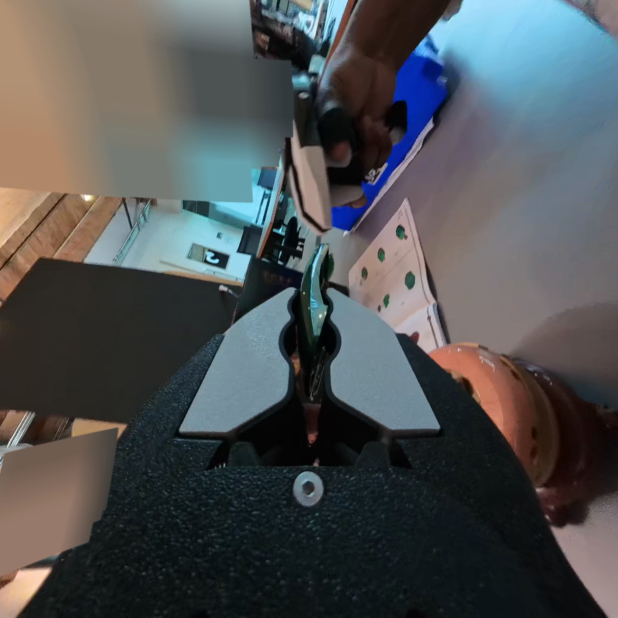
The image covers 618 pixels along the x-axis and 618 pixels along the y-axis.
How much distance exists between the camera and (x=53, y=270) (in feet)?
1.679

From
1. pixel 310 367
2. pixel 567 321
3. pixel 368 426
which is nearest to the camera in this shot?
pixel 368 426

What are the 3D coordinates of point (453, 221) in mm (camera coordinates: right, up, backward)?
(156, 94, -279)

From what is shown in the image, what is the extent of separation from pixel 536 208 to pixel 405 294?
146 mm

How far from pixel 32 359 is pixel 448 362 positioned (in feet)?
1.997

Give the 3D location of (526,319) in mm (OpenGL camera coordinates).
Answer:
(155, -7, -184)

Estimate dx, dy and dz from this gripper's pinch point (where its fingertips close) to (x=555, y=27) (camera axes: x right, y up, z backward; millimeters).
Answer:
(216, 238, -84)

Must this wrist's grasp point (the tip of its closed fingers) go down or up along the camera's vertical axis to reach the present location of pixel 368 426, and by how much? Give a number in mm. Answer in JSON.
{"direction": "down", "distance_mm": 38}

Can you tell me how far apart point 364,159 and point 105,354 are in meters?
0.498

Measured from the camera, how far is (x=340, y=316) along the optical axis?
10.4 centimetres

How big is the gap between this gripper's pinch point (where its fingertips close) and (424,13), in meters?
0.243

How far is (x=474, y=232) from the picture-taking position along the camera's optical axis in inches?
9.80

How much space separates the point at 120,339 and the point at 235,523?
20.56 inches

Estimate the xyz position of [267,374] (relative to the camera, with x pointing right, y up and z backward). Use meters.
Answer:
(-0.013, -0.020, -0.079)

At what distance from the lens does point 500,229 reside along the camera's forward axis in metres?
0.224

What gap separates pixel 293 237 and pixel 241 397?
3.203 meters

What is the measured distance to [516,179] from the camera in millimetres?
223

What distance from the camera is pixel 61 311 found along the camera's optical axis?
1.552ft

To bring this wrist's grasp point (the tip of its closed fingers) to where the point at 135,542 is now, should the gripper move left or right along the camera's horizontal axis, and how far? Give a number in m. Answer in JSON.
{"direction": "left", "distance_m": 0.029}

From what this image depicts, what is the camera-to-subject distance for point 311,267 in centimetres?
12.6

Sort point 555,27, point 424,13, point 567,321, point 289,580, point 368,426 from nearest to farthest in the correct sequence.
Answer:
1. point 289,580
2. point 368,426
3. point 567,321
4. point 424,13
5. point 555,27

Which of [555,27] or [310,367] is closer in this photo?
[310,367]

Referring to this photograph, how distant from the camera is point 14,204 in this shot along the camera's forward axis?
2.753 metres

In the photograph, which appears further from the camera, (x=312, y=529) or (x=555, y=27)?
(x=555, y=27)

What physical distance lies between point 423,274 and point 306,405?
0.208m

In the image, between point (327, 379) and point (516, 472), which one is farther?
point (327, 379)

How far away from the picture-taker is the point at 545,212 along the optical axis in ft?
0.632
